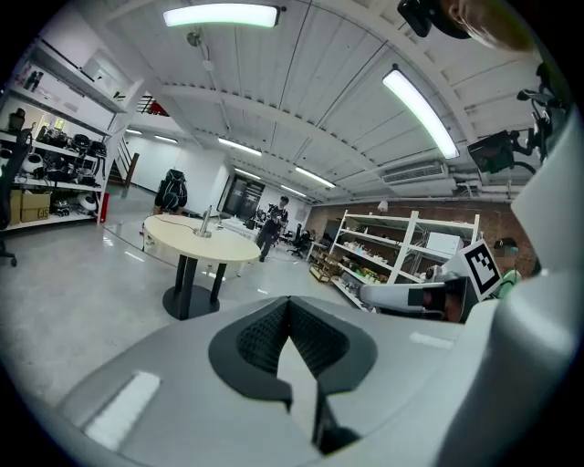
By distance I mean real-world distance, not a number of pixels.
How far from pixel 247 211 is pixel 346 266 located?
4.37 meters

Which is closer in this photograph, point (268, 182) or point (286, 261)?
point (286, 261)

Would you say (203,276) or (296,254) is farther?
(296,254)

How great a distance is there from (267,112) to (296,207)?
3.91 m

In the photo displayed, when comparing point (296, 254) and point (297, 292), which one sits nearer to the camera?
point (297, 292)

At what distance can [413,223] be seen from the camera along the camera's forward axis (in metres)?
1.81

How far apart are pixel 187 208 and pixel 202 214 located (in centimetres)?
67.0

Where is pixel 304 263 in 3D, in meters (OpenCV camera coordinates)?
(0.555, 1.156, 4.638)

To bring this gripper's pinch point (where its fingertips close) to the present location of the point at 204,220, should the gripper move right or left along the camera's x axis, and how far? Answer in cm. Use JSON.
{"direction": "left", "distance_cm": 68.3}

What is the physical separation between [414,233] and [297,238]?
379.4 cm

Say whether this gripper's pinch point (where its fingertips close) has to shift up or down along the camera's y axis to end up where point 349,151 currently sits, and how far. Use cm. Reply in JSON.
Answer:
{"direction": "up", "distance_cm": 161.5}

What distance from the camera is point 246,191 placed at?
5523 mm

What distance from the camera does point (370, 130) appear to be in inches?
69.43

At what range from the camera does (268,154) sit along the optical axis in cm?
412.6

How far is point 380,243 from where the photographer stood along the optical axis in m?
2.99

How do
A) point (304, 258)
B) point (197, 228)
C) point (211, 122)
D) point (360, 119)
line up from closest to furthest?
1. point (197, 228)
2. point (360, 119)
3. point (211, 122)
4. point (304, 258)

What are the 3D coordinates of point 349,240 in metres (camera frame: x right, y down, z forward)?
(1.872, 0.329, 4.024)

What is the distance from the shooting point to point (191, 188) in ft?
15.34

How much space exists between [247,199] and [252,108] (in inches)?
152.40

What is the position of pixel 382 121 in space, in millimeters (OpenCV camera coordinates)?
(1375, -1573, 1459)

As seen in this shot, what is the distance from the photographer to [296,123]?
84.78 inches

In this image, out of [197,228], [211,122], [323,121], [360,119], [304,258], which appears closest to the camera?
[197,228]

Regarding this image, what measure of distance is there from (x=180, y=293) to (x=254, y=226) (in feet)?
4.77

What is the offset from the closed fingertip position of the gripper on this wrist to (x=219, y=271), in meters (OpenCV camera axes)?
(-0.700, 0.368, 1.165)

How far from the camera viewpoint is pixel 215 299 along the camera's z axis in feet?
4.33

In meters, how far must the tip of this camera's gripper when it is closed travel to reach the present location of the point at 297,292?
2.52

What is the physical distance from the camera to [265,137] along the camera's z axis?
125.77 inches
